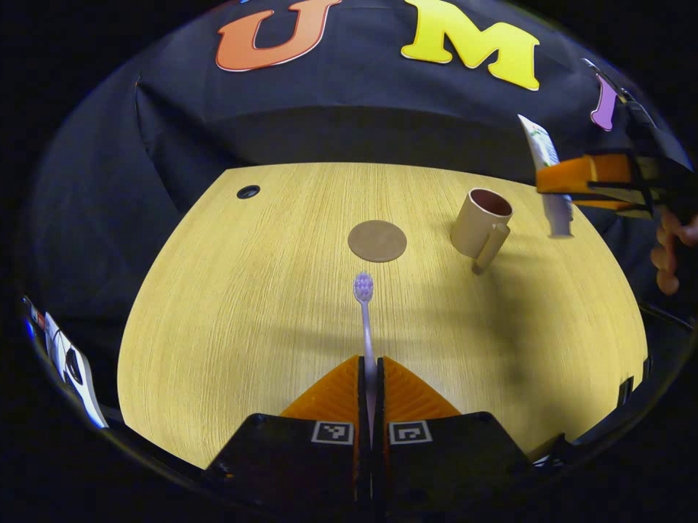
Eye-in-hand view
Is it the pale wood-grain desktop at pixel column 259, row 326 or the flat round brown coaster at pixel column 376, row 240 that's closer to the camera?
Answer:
the pale wood-grain desktop
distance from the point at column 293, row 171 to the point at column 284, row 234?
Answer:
0.227 metres
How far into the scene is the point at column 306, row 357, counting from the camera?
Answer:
0.245 metres
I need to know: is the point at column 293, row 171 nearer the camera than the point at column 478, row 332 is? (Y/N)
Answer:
N
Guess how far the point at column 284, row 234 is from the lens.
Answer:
0.366 metres
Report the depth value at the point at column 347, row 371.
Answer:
0.123 metres
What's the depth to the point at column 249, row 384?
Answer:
0.220 metres
